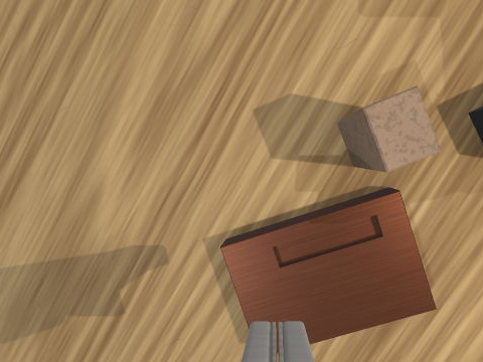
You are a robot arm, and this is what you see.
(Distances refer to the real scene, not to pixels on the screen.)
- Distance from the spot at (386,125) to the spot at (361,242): 8.2 cm
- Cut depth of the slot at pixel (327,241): 0.5 cm
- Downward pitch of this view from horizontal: 80°
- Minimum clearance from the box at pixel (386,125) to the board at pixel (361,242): 2.0 cm
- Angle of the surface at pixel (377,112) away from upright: 90°
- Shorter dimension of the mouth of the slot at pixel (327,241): 1.4 cm
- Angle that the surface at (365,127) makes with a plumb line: 1°
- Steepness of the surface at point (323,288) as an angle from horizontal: 0°
